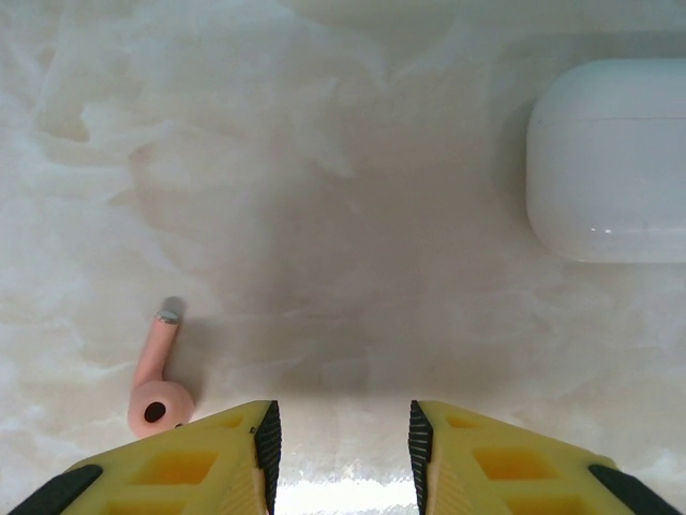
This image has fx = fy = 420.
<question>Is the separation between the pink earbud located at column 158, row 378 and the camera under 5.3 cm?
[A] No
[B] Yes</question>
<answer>A</answer>
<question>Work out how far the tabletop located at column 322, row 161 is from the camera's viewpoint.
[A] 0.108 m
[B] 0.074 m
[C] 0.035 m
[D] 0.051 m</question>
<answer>A</answer>
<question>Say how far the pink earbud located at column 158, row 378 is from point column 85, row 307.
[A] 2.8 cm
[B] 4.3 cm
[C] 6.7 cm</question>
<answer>A</answer>
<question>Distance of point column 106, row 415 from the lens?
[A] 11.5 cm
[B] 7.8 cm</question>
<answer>A</answer>
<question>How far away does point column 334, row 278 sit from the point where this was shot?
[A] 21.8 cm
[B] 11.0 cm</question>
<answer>B</answer>
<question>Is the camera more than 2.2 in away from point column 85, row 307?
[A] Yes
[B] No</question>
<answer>A</answer>
